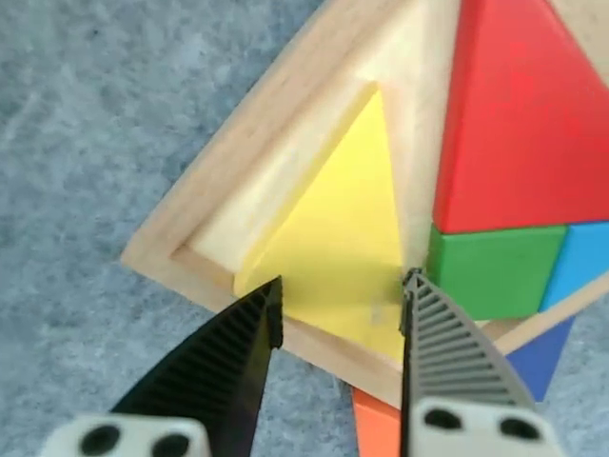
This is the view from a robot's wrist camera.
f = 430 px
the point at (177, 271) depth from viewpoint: 11.9 centimeters
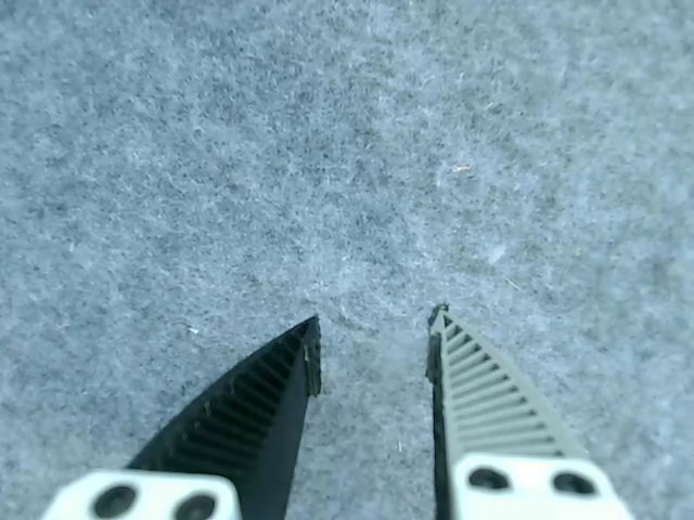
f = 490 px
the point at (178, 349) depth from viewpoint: 15.0 centimeters
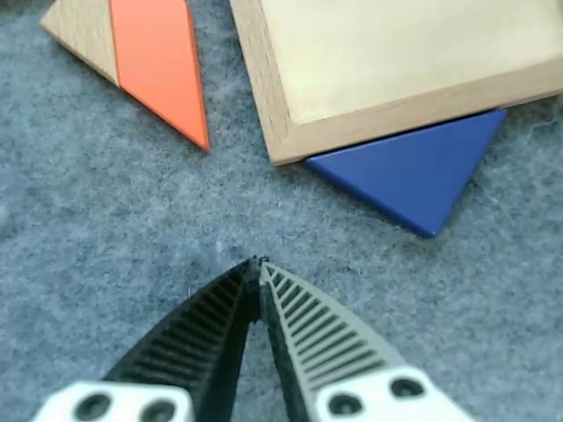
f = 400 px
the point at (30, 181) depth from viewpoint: 13.6 centimeters
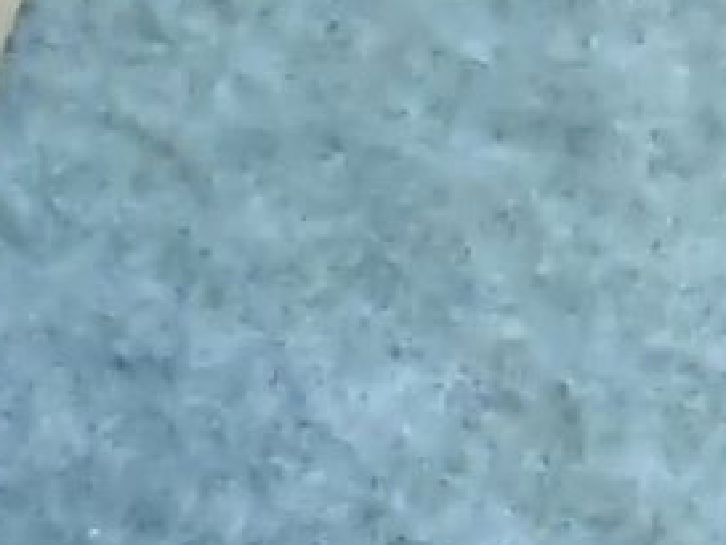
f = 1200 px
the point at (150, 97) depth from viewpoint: 16.4 centimeters
